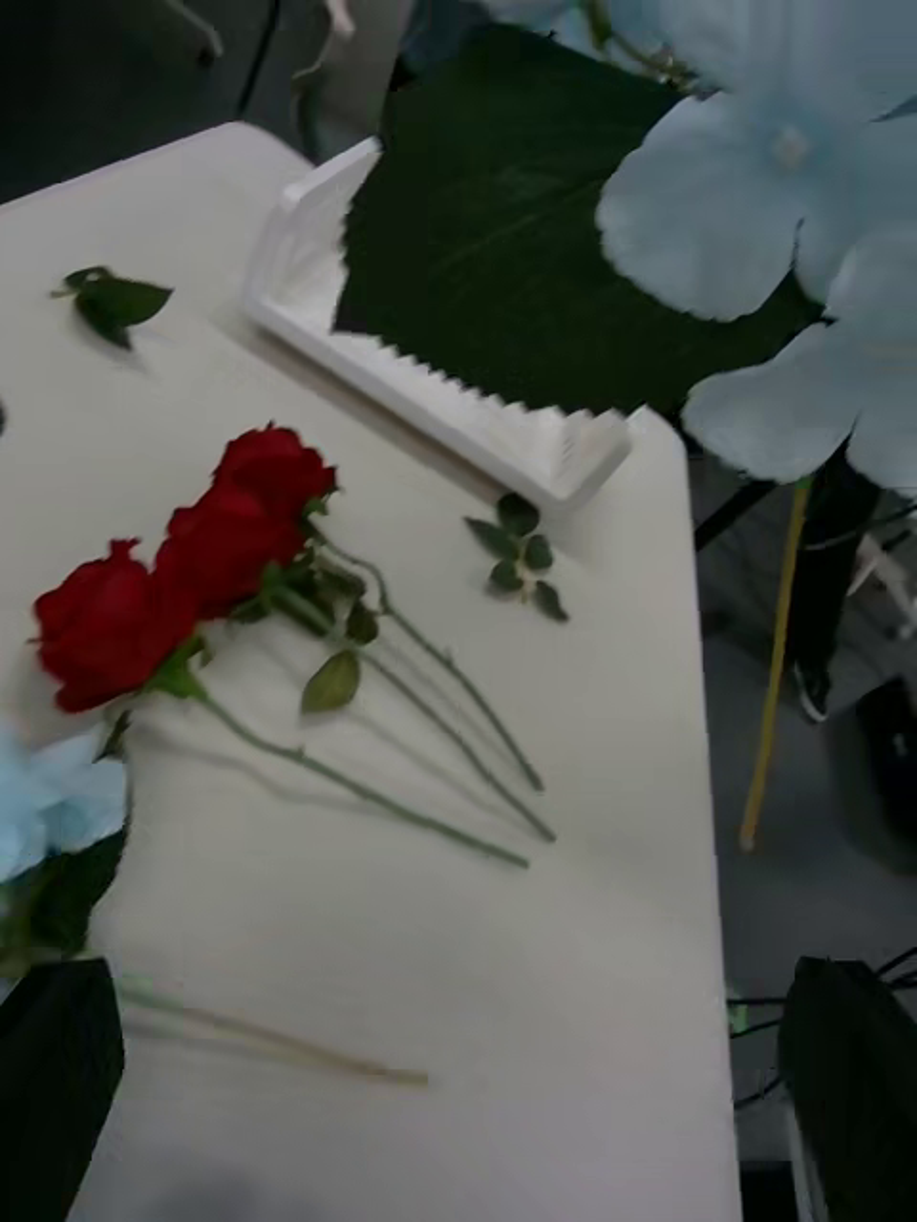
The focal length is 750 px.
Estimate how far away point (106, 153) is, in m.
2.137
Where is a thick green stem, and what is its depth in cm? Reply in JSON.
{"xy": [297, 757], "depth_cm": 43.1}
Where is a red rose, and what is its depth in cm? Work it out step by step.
Location: (113, 625)
Edge pixels: (51, 672), (167, 580)
Apparent size = sqrt((167 - 51)^2 + (672 - 580)^2) = 148 px
Real size: about 6.9 cm
Depth = focal length * real size / apparent size = 750 * 6.9 / 148 = 35.0 cm
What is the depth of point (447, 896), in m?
0.432
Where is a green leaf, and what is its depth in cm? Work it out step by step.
Location: (339, 680)
Edge pixels: (308, 711), (358, 661)
Apparent size = sqrt((358 - 308)^2 + (711 - 661)^2) = 71 px
Real size: about 4.6 cm
Depth = focal length * real size / apparent size = 750 * 4.6 / 71 = 48.6 cm
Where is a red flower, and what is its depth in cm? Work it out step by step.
Location: (224, 548)
Edge pixels: (183, 583), (263, 506)
Apparent size = sqrt((263 - 183)^2 + (583 - 506)^2) = 111 px
Real size: about 6.4 cm
Depth = focal length * real size / apparent size = 750 * 6.4 / 111 = 43.2 cm
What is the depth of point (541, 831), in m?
0.498
